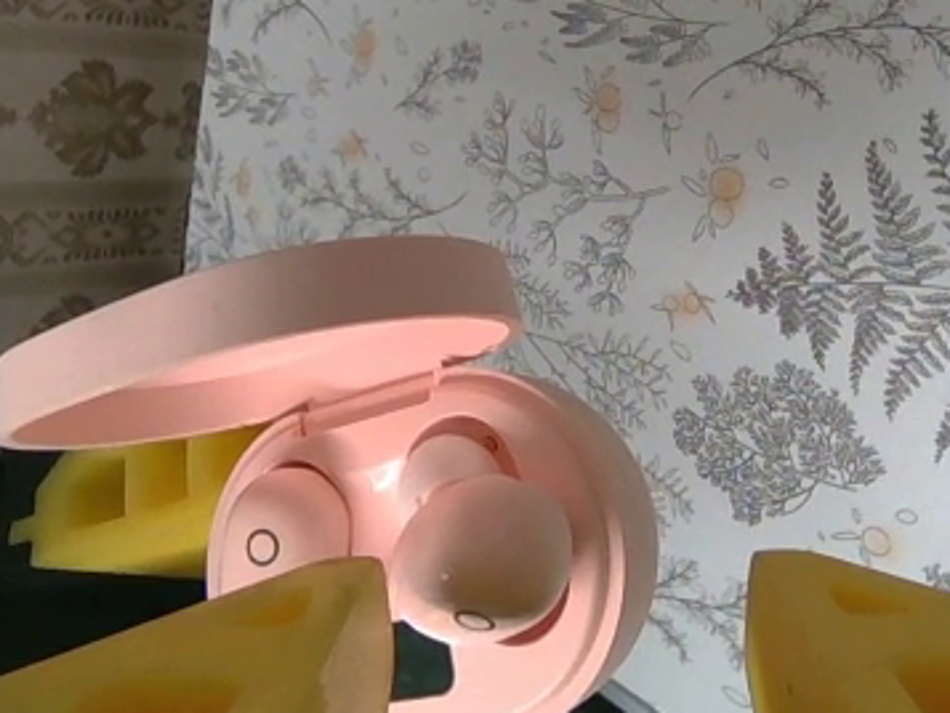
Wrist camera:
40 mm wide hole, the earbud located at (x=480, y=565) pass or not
Yes
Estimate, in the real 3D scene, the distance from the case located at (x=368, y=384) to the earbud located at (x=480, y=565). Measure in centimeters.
~2.8 cm
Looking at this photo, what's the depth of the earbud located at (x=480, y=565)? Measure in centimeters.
~10.0 cm
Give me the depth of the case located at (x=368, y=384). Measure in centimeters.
~11.9 cm
